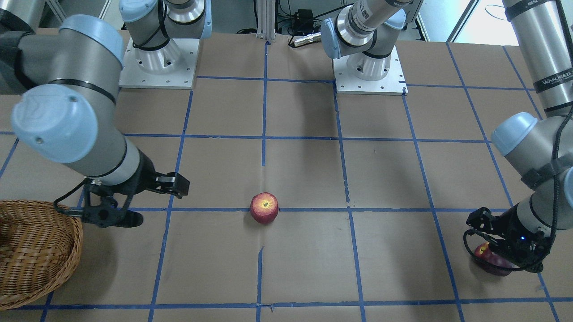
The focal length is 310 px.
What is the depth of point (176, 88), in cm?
104.7
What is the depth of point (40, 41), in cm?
37.6
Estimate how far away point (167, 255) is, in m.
0.776
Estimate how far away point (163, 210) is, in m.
0.837
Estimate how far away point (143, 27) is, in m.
0.918
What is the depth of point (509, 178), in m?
0.937
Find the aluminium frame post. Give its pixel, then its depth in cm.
(266, 10), 109.2 cm
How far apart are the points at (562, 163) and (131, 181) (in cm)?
65.6
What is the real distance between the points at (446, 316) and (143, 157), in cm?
75.4
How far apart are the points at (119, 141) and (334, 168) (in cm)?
63.6
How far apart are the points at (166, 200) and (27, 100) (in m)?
0.557
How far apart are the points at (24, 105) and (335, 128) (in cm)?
80.1
